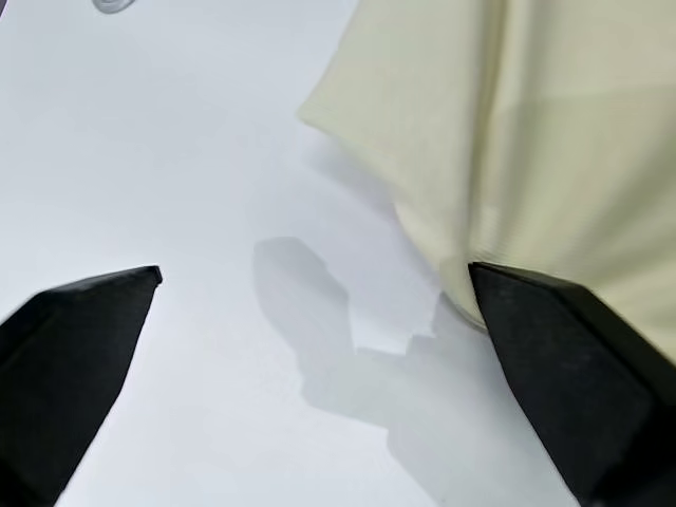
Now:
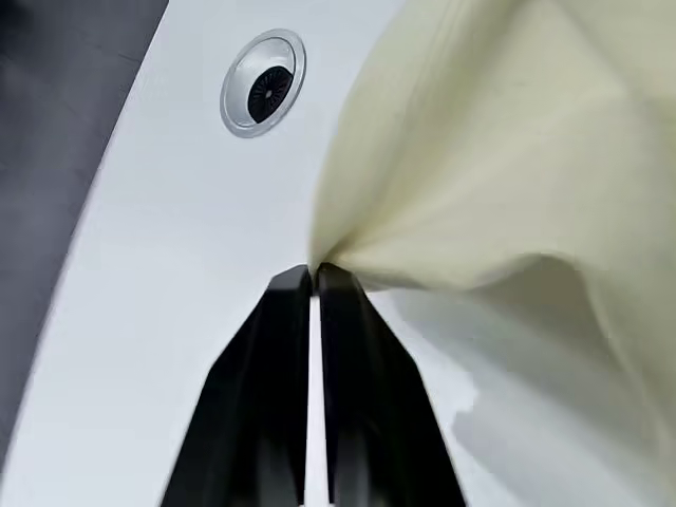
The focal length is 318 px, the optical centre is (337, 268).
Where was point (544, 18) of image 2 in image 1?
out of view
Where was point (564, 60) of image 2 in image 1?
out of view
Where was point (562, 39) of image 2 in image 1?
out of view
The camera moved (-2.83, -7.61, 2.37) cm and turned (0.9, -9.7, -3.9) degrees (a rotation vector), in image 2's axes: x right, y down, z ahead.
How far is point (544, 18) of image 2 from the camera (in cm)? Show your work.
Same point in image 1: out of view, so can't triangulate
Depth by eye ≈ 11.4 cm
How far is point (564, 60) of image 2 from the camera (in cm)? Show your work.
Same point in image 1: out of view, so can't triangulate
Depth by eye ≈ 11.0 cm
